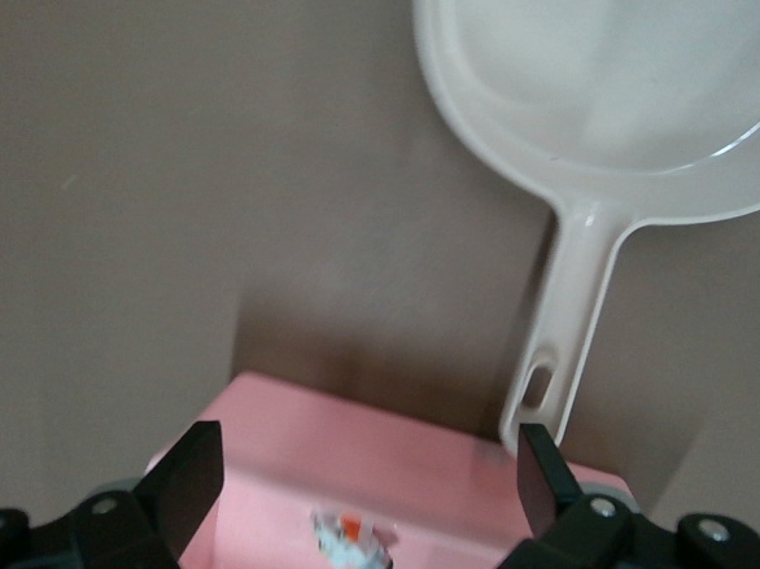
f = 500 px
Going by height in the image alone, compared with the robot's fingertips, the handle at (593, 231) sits higher.
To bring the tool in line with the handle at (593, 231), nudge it right.
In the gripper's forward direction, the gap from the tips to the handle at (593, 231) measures 0.098 m.
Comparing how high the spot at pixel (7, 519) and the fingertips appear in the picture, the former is lower.
